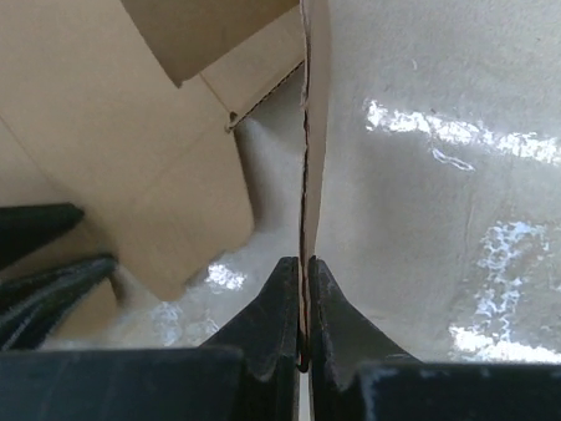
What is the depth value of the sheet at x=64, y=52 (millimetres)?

About 226 mm.

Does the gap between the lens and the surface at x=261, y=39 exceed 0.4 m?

no

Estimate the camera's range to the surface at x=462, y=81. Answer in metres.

Roughly 0.189 m.

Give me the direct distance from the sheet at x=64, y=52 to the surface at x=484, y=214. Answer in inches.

About 7.8 in, straight-line.

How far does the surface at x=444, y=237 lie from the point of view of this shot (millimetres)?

About 197 mm.

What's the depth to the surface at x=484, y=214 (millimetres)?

The depth is 192 mm.

